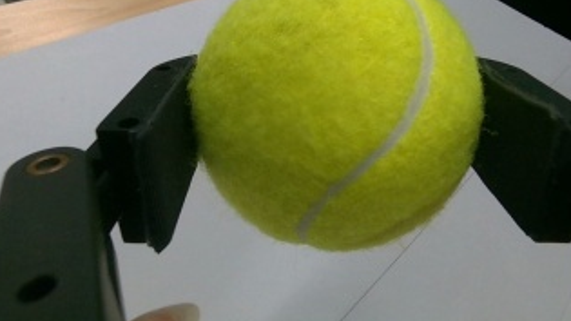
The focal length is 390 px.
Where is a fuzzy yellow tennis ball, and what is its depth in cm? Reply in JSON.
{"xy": [336, 87], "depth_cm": 7.5}
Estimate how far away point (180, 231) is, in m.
0.227
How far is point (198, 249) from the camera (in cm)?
22.3
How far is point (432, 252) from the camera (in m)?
0.253
